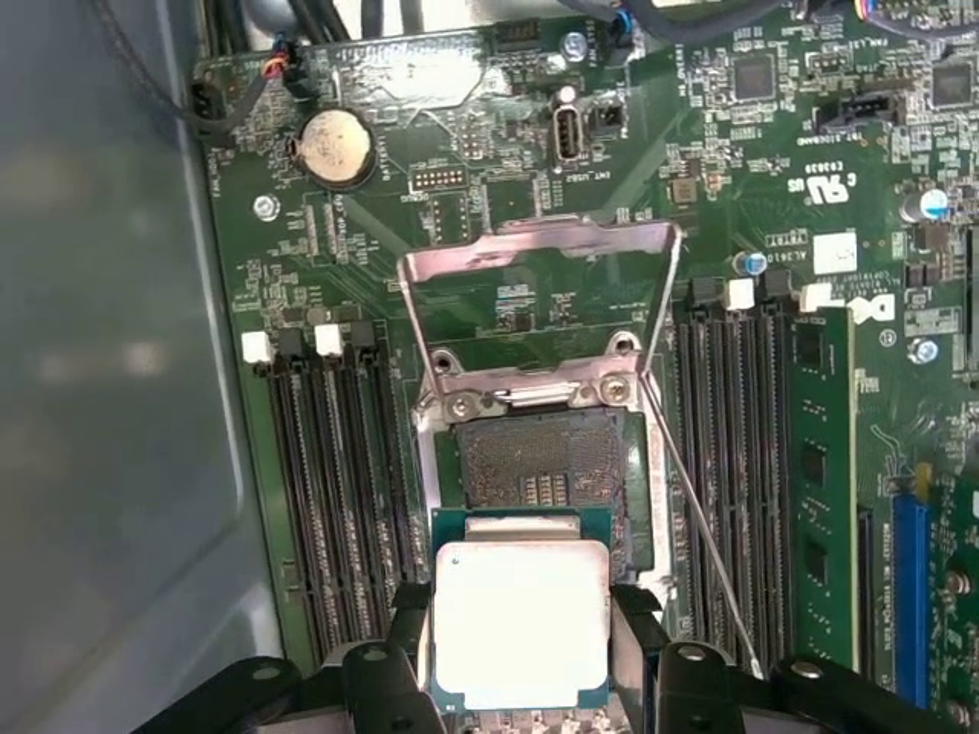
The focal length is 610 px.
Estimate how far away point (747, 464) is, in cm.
19.0
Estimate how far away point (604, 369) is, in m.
0.178
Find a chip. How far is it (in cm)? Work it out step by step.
Pixel: (753, 69)
Endpoints: (754, 57), (754, 100)
Size in the image = 100 - 57 = 43 px
Physical size ~ 1.2 cm
Depth = focal length * physical size / size in the image = 610 * 1.2 / 43 = 17.0 cm
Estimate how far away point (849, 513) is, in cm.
16.2
